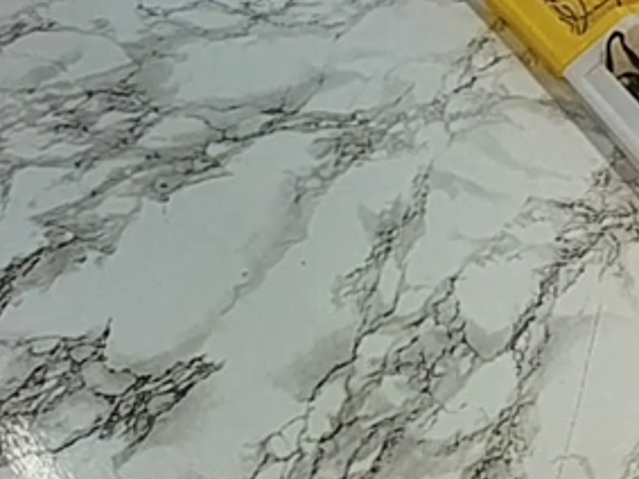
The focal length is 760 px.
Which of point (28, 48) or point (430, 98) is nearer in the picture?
point (28, 48)

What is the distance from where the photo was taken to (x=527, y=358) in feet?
1.377

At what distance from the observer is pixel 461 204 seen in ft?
1.555

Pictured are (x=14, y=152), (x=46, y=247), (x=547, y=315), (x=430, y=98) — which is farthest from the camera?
(x=430, y=98)

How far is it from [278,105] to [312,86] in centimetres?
3.2

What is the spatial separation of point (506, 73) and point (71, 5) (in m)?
0.328

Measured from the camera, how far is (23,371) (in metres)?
0.334

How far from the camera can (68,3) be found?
1.568 feet

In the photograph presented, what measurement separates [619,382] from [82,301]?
304mm

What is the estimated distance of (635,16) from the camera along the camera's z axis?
1.737 ft

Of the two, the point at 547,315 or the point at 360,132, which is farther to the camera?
the point at 360,132

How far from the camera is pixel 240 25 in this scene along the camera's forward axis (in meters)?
0.512

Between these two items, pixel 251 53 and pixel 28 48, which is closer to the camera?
pixel 28 48

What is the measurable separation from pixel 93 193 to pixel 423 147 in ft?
0.703

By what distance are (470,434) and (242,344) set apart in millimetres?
125

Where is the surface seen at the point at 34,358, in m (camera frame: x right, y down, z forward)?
(-0.133, 0.058, 0.339)

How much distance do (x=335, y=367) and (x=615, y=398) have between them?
0.170 m

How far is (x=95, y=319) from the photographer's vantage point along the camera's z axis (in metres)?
0.361

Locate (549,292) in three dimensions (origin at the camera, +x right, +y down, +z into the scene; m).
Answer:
(0.140, 0.034, 0.451)

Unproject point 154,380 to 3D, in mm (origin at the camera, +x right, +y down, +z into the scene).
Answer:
(-77, 67, 352)

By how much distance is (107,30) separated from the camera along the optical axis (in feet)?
1.557

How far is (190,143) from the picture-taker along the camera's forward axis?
0.441 meters

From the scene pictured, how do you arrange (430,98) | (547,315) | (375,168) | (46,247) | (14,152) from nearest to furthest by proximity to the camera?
1. (46,247)
2. (14,152)
3. (547,315)
4. (375,168)
5. (430,98)
